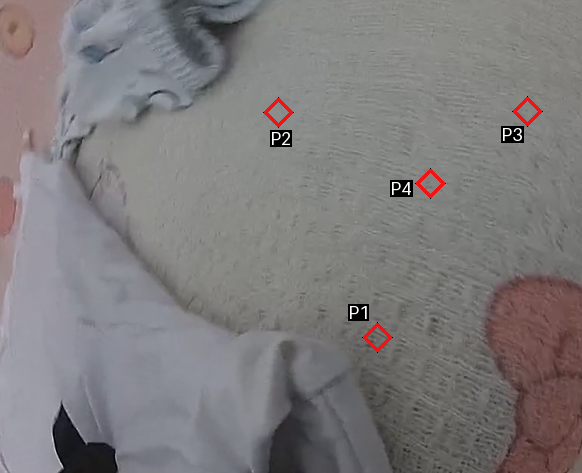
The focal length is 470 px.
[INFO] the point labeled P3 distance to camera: 10.0 centimetres
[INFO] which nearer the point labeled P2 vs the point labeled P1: the point labeled P1
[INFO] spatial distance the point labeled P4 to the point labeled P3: 3.2 centimetres
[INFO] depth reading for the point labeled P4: 11.5 centimetres
